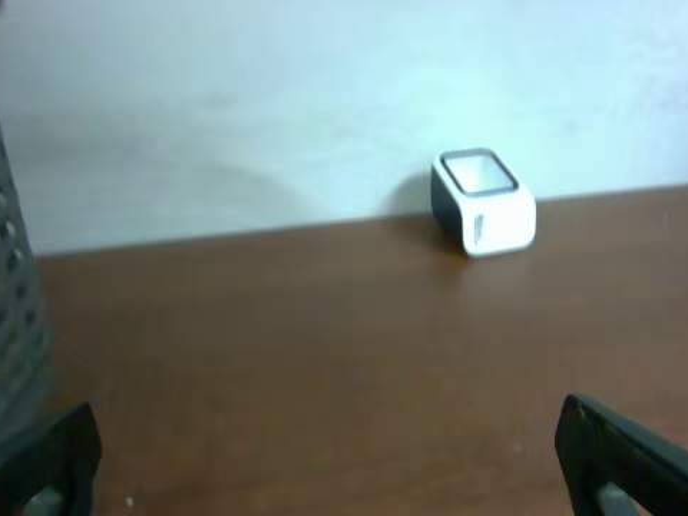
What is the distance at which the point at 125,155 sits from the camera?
571 mm

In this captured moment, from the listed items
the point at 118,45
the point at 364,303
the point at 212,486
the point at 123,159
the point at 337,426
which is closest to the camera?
the point at 212,486

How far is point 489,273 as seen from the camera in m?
0.492

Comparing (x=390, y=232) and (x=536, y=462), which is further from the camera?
(x=390, y=232)

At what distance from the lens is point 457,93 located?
23.17 inches

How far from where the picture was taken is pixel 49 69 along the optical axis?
0.518 metres

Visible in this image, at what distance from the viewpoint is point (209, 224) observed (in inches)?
24.64

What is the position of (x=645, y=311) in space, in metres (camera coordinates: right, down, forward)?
(0.268, 0.048, 0.418)

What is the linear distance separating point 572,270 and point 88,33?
1.920ft

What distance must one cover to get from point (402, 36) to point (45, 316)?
47.2 cm

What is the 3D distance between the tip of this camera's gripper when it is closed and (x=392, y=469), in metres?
0.220

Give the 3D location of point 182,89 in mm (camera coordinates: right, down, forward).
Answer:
(-192, -200, 545)

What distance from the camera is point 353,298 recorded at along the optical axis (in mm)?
465

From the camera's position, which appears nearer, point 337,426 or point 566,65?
point 337,426

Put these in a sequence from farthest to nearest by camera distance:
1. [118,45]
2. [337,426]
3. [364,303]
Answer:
[118,45]
[364,303]
[337,426]

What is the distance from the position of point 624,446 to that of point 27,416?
37.7cm

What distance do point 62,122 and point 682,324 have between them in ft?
2.224

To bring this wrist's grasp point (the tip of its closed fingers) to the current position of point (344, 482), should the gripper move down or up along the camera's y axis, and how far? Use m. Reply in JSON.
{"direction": "down", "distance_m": 0.103}

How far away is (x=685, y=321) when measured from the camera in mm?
400

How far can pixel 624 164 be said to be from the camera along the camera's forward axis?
660mm

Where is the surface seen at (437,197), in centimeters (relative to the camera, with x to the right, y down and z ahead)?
(11.6, -7.6, 58.3)

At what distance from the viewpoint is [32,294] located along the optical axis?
0.321 metres

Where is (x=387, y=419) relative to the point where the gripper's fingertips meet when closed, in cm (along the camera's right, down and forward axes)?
(3.4, 7.9, 23.1)

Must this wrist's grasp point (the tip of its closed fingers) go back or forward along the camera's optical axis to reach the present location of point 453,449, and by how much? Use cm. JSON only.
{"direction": "forward", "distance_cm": 20.6}

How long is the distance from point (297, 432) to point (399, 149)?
40.5cm

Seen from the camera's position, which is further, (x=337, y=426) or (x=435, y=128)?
(x=435, y=128)

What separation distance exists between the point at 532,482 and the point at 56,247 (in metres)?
0.618
